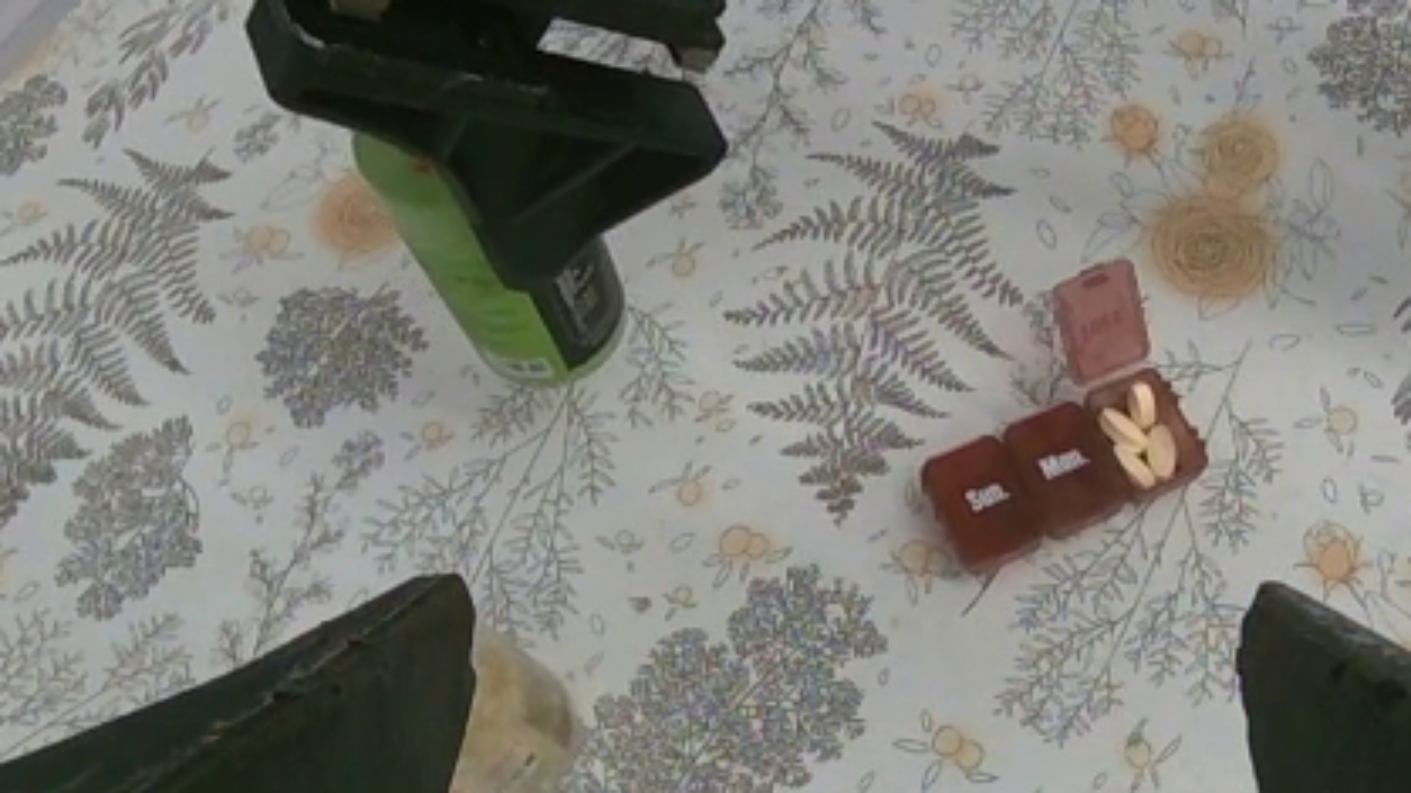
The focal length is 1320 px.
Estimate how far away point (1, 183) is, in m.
0.52
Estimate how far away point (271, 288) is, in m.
0.49
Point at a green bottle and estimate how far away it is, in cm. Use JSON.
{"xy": [545, 332], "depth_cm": 38.0}
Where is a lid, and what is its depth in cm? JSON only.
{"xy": [1102, 322], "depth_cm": 41.6}
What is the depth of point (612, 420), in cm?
46.1
